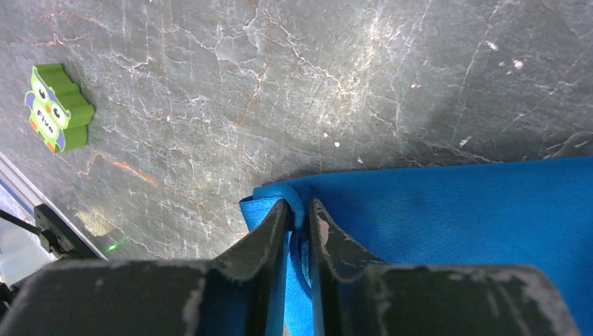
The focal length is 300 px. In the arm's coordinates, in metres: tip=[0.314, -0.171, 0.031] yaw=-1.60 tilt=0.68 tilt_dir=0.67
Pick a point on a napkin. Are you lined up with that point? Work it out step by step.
Napkin: at (454, 210)
Where the gripper would land if lowered vertically: (315, 190)
Offset right in the picture ~ 0.069 m
Offset up in the picture ~ 0.011 m (measured in the arm's xy plane; from this camera angle, the point appears below the landing spot)
Picture right, in the arm's axes = (cos(yaw), sin(yaw)) = (cos(-1.60), sin(-1.60)) = (-0.029, -1.000)
Picture up, in the arm's axes = (-sin(yaw), cos(yaw)) = (1.000, -0.029)
Move = offset right * picture right + offset up * picture up = 0.069 * (-0.029, -1.000) + 0.011 * (1.000, -0.029) = (0.009, -0.069) m
Goal = tip + move = (0.314, -0.171) + (0.009, -0.069) = (0.323, -0.240) m
Length of the move = sqrt(0.009**2 + (-0.069)**2) = 0.070 m
Lined up (within 0.02 m)? 0.070 >= 0.02, so no
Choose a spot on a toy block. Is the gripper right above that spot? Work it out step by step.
Toy block: at (57, 106)
Where the gripper would land if lowered vertically: (315, 190)
Offset right in the picture ~ -0.214 m
Offset up in the picture ~ 0.032 m
Picture right, in the arm's axes = (cos(yaw), sin(yaw)) = (cos(-1.60), sin(-1.60)) = (-0.029, -1.000)
Picture up, in the arm's axes = (-sin(yaw), cos(yaw)) = (1.000, -0.029)
Move = offset right * picture right + offset up * picture up = -0.214 * (-0.029, -1.000) + 0.032 * (1.000, -0.029) = (0.038, 0.213) m
Goal = tip + move = (0.314, -0.171) + (0.038, 0.213) = (0.352, 0.042) m
Length of the move = sqrt(0.038**2 + 0.213**2) = 0.216 m
Lined up (within 0.02 m)? 0.216 >= 0.02, so no
